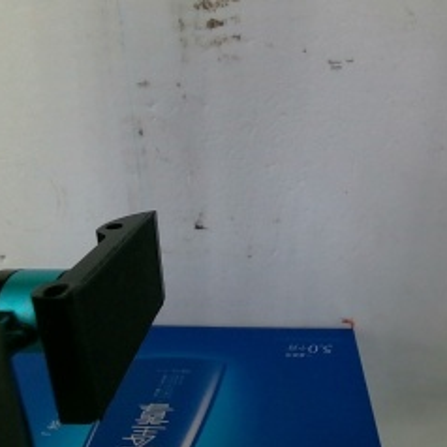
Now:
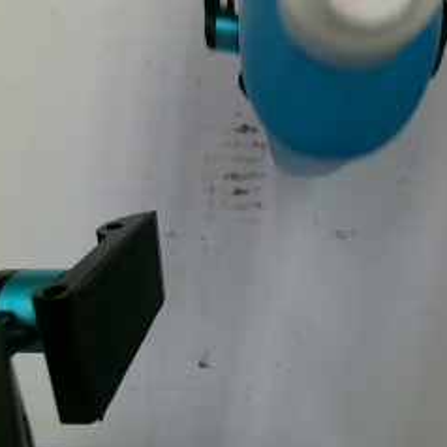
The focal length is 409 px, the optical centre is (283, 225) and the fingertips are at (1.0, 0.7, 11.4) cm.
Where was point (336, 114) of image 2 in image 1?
out of view
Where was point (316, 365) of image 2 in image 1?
[319, 217]
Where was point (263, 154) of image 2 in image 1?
out of view
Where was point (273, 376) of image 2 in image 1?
[274, 232]
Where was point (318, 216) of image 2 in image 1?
[307, 45]
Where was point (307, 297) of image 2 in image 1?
[302, 142]
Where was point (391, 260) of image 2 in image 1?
[395, 90]
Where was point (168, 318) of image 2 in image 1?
[155, 179]
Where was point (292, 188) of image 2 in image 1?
[273, 13]
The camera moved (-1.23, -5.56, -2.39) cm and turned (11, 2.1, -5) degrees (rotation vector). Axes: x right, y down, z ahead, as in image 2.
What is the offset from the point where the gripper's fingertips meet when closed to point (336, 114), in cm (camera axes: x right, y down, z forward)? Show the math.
Match in image 1: out of view, so can't triangulate
Estimated depth ≈ 11.9 cm
Right of the camera = (x − centre x) × depth ÷ focal length = (336 − 283) × 11.9 ÷ 409 = 1.5 cm
Down from the camera = (y − centre y) × depth ÷ focal length = (114 − 225) × 11.9 ÷ 409 = -3.2 cm
Offset = (right, down, depth) − fingertips = (1.5, -3.2, 11.9) − (1.0, 0.7, 11.4) = (0.5, -3.9, 0.5) cm
Would the fingertips close on that exact spot? no
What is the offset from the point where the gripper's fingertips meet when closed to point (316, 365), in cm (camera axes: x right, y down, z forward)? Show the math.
Match in image 1: (319, 217)
Lens distortion: small
Corrected for the turn = (319, 217) rotated by (-11, -2.1, 5) degrees = (301, 299)
Shift in y = 299 − 365 = -66 px
Pixels from centre = 299 − 225 = 74 px
Depth = (focal length × move down − pixels from centre × move ahead) ÷ shift = (409 × (-5.56) − 74 × (-2.39)) ÷ (-66) = (-2274.04 − (-176.86)) ÷ (-66) = -2097.18 ÷ (-66) = 31.8 cm
Right of the camera = (x − centre x) × depth ÷ focal length = (316 − 283) × 31.8 ÷ 409 = 2.6 cm
Down from the camera = (y − centre y) × depth ÷ focal length = (365 − 225) × 31.8 ÷ 409 = 10.9 cm
Offset = (right, down, depth) − fingertips = (2.6, 10.9, 31.8) − (1.0, 0.7, 11.4) = (1.6, 10.2, 20.4) cm
Would the fingertips close on that exact spot? no
